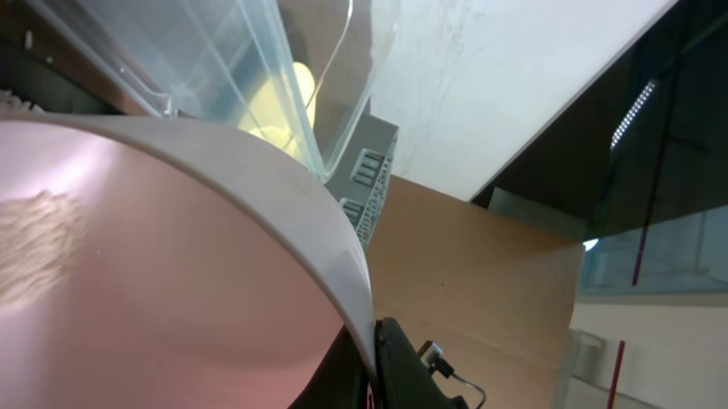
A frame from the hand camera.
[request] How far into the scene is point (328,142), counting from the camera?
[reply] 9.3 in.
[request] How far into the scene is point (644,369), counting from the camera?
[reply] 91.4 in.
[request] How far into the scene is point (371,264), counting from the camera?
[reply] 48.8 in.
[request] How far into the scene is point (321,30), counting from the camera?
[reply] 15.8 in.
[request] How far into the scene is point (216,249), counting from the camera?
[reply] 5.6 in.
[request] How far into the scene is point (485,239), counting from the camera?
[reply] 50.5 in.
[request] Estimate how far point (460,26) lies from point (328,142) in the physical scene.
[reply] 16.3 in.
